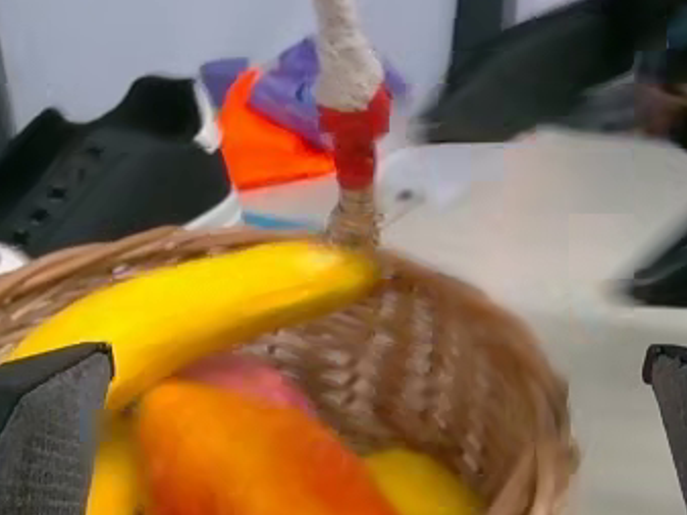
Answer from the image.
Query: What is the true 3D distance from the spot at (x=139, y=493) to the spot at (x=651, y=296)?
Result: ~15.2 centimetres
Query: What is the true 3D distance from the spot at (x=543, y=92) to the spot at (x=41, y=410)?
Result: ~15.6 centimetres
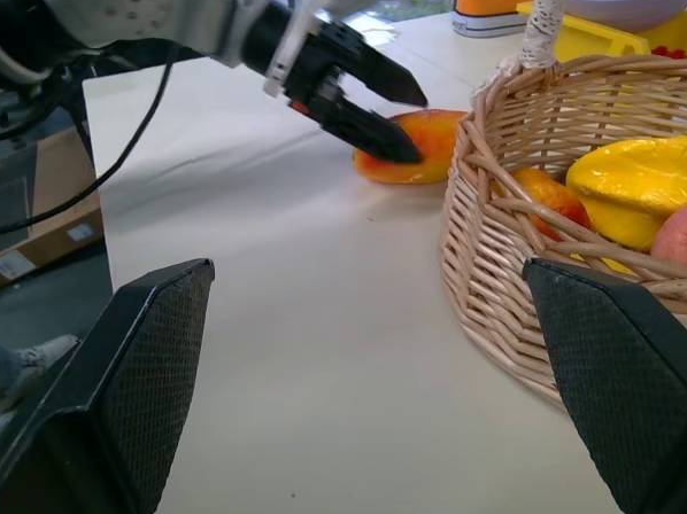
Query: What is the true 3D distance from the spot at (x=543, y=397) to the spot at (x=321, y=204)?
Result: ~19.6 centimetres
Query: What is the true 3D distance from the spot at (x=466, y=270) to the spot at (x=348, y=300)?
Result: ~7.4 centimetres
